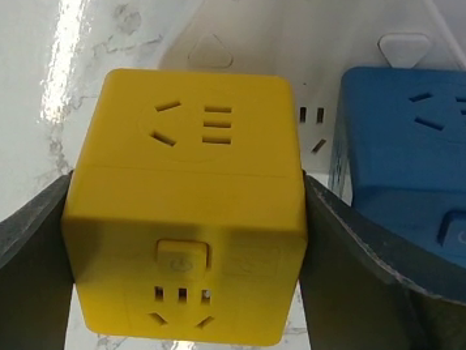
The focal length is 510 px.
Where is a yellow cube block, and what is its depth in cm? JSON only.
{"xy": [188, 196], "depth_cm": 12.3}
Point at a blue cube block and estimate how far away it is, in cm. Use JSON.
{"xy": [458, 174], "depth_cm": 12.9}
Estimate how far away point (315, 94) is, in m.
0.184
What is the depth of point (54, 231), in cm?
11.5
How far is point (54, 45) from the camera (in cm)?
23.2
